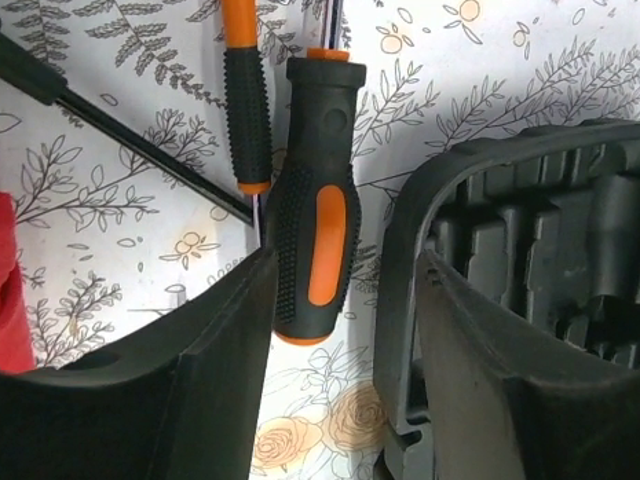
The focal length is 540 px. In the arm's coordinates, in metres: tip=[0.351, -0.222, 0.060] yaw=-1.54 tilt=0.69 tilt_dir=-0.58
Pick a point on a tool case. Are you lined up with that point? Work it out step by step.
Tool case: pixel (636, 238)
Spot straight below the gripper: (321, 235)
Gap right in the picture ≈ 0.159 m
Gap up in the picture ≈ -0.034 m
Picture right, in the arm's axes = (cos(yaw), sin(yaw)) = (cos(-1.54), sin(-1.54)) = (0.031, -1.000)
Picture up, in the arm's axes = (-sin(yaw), cos(yaw)) = (1.000, 0.031)
Move = gap right × picture right + gap up × picture up = 0.159 × (0.031, -1.000) + (-0.034) × (1.000, 0.031) = (-0.029, -0.160) m
Goal = tip + move = (0.351, -0.222) + (-0.029, -0.160) = (0.322, -0.382) m
Distance to move = √((-0.029)² + (-0.160)²) = 0.163 m
Lined up (within 0.02 m)? 0.163 ≥ 0.02, so no
